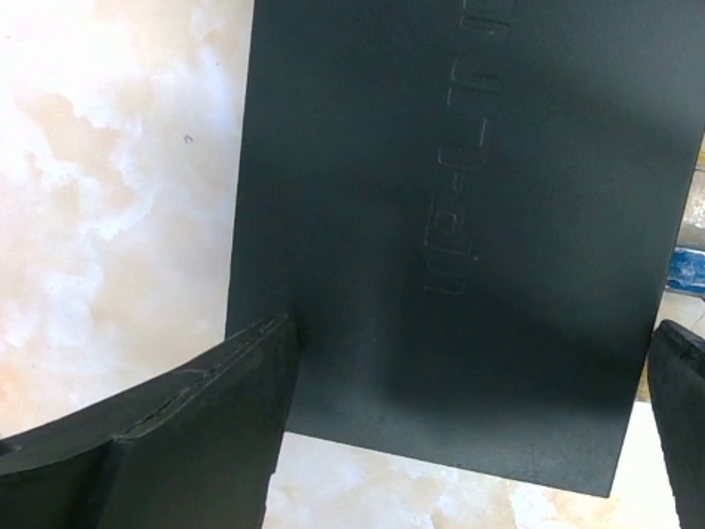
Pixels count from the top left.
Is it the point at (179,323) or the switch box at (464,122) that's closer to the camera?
The switch box at (464,122) is closest.
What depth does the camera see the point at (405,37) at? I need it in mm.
The depth is 134mm.
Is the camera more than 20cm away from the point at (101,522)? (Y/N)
N
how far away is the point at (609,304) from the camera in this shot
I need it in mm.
Roughly 136mm.
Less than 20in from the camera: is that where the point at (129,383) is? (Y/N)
Y
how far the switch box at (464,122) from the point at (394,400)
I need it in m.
About 0.068m apart.
